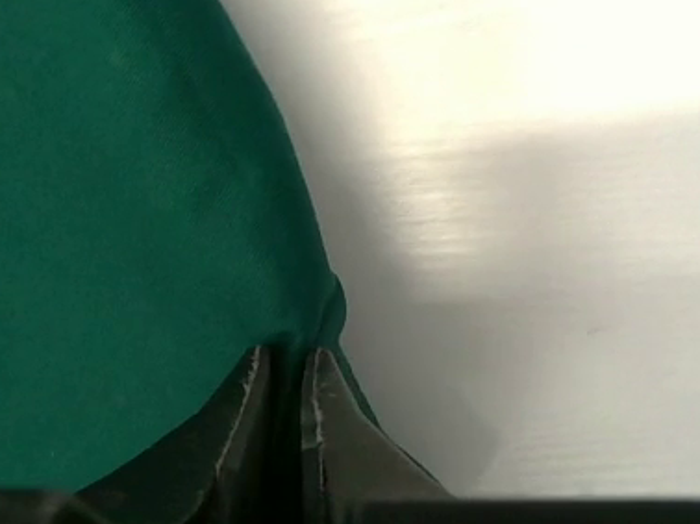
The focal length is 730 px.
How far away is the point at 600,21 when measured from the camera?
0.658 feet

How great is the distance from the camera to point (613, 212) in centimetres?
20.2

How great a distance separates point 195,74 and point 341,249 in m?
0.07

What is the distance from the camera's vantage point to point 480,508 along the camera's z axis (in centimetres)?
3.3

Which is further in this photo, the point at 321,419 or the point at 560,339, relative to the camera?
the point at 560,339

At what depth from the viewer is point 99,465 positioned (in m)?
0.20

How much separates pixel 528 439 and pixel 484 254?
55 mm

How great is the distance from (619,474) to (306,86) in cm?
14.4

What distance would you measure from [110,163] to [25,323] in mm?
54

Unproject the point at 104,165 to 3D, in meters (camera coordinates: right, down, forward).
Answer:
(-0.067, -0.026, 0.195)

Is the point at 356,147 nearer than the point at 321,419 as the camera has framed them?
No

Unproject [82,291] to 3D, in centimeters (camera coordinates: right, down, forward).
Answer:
(-7.6, 0.8, 20.2)

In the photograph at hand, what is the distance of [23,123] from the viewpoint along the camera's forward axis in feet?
0.65

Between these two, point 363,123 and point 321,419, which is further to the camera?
point 363,123

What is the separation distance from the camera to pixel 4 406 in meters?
0.21

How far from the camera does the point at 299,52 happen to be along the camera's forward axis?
0.711ft

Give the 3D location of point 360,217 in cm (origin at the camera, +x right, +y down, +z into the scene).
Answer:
(0.3, -1.3, 21.6)

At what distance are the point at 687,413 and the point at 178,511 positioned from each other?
0.573 ft

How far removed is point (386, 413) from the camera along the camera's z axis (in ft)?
0.71

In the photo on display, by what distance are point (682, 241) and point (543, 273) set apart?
3.7 cm

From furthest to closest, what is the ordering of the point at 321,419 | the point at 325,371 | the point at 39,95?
the point at 39,95
the point at 325,371
the point at 321,419

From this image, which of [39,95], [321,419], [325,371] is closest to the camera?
[321,419]

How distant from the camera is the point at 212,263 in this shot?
18.8 centimetres
